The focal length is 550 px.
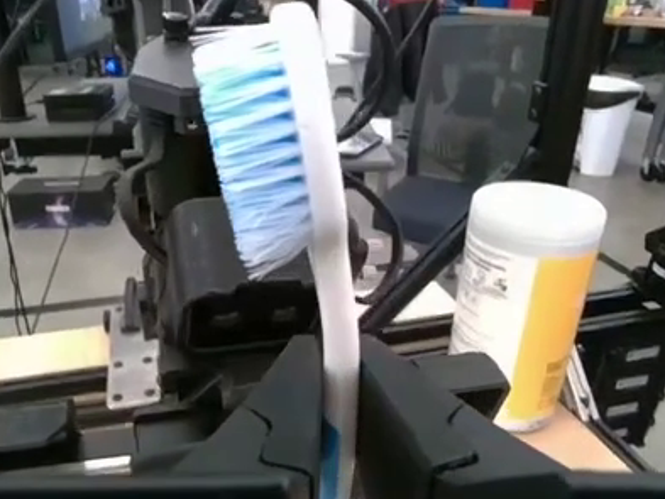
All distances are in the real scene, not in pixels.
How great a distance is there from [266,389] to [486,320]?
1.443ft

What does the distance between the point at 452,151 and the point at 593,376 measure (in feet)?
5.087

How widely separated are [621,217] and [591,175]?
68.4cm

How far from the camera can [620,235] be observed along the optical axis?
298.1cm

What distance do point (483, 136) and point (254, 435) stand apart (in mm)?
2103

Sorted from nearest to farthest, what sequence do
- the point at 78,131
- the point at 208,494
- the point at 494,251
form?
1. the point at 208,494
2. the point at 494,251
3. the point at 78,131

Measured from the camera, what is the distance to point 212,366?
187 millimetres

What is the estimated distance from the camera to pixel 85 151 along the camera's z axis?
0.991m

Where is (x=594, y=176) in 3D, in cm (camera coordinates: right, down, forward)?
(172.2, -48.0, 381.1)

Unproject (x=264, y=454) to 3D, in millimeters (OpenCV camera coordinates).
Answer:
(-8, 23, 61)

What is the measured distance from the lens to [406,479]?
0.225ft

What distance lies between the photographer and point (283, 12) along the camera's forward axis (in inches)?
3.19

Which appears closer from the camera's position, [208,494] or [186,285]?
[208,494]

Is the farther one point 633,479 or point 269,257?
point 269,257

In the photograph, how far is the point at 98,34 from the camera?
105.6 cm

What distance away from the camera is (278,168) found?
3.28 inches

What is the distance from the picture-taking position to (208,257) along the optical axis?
0.553 feet

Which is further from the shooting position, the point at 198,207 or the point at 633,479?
the point at 198,207

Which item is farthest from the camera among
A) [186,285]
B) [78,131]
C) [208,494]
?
[78,131]

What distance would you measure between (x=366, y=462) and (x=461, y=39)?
2.132 metres

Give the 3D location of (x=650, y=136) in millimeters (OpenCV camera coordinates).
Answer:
(2072, -742, 3807)

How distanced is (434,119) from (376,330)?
5.629 ft

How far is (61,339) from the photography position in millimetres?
617
